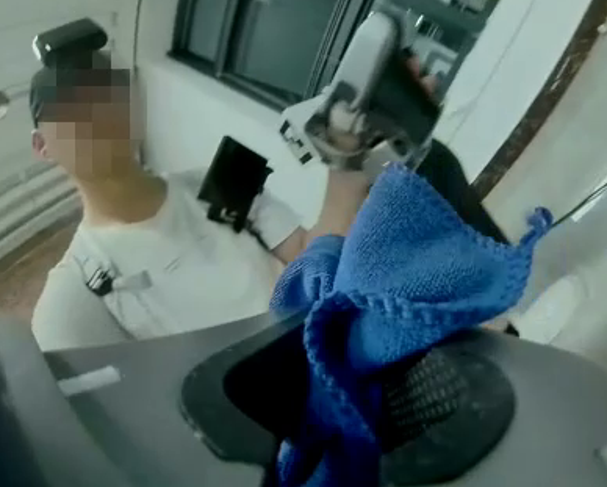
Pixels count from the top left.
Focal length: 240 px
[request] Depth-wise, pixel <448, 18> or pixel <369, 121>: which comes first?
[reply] Pixel <369, 121>.
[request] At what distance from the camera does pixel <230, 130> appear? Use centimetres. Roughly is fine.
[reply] 146 centimetres.
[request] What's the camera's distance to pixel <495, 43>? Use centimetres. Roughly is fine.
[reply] 47 centimetres.
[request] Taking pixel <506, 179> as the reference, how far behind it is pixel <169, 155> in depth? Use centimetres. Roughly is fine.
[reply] 120 centimetres.
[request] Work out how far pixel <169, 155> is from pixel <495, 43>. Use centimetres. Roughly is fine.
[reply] 240 centimetres.
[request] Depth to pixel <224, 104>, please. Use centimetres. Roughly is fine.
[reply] 135 centimetres.
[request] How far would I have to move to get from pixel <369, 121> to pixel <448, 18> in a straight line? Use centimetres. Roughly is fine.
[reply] 106 centimetres.
